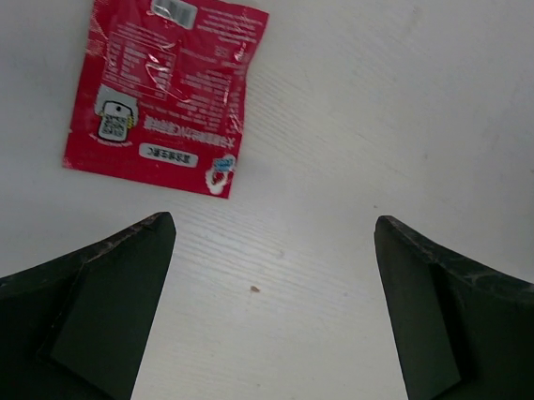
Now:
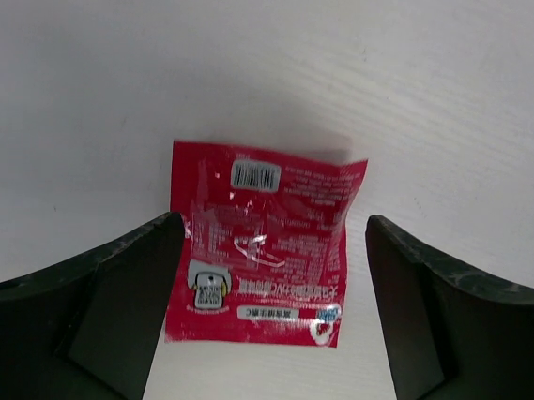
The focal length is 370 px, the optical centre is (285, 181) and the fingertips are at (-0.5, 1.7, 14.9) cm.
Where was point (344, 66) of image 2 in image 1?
out of view
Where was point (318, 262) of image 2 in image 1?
[220, 101]
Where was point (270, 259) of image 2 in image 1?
[177, 93]
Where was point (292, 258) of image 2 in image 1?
[197, 95]
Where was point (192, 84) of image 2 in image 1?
out of view
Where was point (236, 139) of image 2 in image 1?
out of view
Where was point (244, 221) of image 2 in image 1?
[158, 47]
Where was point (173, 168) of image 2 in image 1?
out of view
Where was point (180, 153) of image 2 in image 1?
out of view
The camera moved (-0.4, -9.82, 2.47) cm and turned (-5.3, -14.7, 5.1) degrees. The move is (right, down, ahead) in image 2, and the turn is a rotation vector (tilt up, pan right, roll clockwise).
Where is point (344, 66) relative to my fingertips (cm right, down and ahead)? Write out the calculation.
In image 1: out of view, so can't triangulate
Estimated depth ≈ 15.8 cm
Right of the camera = (x - centre x) * depth / focal length = (344 - 285) * 15.8 / 370 = 2.5 cm
Down from the camera = (y - centre y) * depth / focal length = (66 - 181) * 15.8 / 370 = -4.9 cm
Offset = (right, down, depth) - fingertips = (2.5, -4.9, 15.8) - (-0.5, 1.7, 14.9) = (3.0, -6.6, 0.9) cm
If I closed now, would that point be between the fingertips? no
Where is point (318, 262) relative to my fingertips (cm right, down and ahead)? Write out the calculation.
In image 1: (220, 101)
Lens distortion: small
Corrected for the turn = (220, 101) rotated by (5.3, 14.7, -5.1) degrees = (307, 68)
Disparity in y = 68 - 262 = -194 px
Pixels from centre = 68 - 181 = -113 px
Depth = (focal length * move down - pixels from centre * move ahead) / disparity = (370 * (-9.82) - (-113) * 2.47) / (-194) = (-3633.4 - (-279.11)) / (-194) = -3354.29 / (-194) = 17.3 cm
Right of the camera = (x - centre x) * depth / focal length = (318 - 285) * 17.3 / 370 = 1.5 cm
Down from the camera = (y - centre y) * depth / focal length = (262 - 181) * 17.3 / 370 = 3.8 cm
Offset = (right, down, depth) - fingertips = (1.5, 3.8, 17.3) - (-0.5, 1.7, 14.9) = (2.0, 2.1, 2.4) cm
If I closed now, would that point be between the fingertips? no
